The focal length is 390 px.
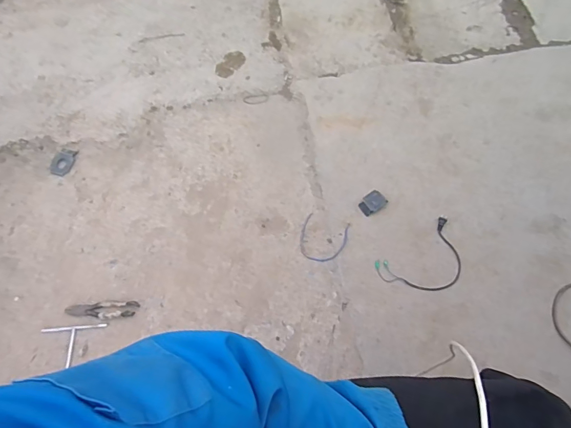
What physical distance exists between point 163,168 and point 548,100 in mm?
1416

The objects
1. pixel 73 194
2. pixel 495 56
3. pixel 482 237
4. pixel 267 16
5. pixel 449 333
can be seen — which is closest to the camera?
pixel 449 333

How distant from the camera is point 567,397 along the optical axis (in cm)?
98.4

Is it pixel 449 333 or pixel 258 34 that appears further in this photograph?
pixel 258 34

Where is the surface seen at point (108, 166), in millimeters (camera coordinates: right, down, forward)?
(-612, -165, 1411)

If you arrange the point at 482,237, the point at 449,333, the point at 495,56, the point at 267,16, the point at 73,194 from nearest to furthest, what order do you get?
the point at 449,333 < the point at 482,237 < the point at 73,194 < the point at 495,56 < the point at 267,16

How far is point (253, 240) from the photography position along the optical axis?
1217 millimetres

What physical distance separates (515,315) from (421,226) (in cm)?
36.1

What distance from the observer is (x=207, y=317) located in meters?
1.132

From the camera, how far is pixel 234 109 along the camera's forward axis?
1479 mm

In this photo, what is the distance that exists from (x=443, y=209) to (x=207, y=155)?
32.20 inches

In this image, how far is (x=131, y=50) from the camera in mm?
1652

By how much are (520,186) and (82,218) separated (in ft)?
4.677

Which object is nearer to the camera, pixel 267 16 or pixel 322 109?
pixel 322 109

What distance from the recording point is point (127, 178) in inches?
53.73

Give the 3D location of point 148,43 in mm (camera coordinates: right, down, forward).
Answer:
(-560, -701, 1661)

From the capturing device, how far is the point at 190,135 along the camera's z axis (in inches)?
56.83

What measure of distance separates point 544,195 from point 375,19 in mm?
1015

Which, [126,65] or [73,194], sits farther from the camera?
[126,65]

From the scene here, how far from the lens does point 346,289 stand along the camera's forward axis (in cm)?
113.2

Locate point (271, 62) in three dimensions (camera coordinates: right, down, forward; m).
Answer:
(-0.053, -0.603, 1.577)

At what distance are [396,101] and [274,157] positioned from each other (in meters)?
0.522

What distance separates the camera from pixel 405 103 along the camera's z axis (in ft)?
4.775
